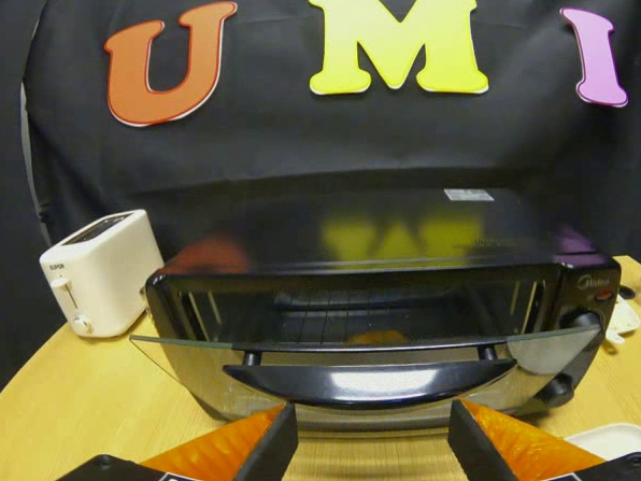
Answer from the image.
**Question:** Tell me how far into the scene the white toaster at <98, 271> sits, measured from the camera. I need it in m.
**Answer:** ~0.386 metres

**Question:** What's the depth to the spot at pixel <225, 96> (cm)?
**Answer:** ~54.4 centimetres

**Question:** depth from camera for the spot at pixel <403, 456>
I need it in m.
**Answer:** ~0.221 metres

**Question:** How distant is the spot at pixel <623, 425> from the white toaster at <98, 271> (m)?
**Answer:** ~0.620 metres

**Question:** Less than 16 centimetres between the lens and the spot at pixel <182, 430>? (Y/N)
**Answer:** N

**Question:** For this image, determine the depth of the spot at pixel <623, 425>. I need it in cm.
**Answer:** ~17.0 centimetres

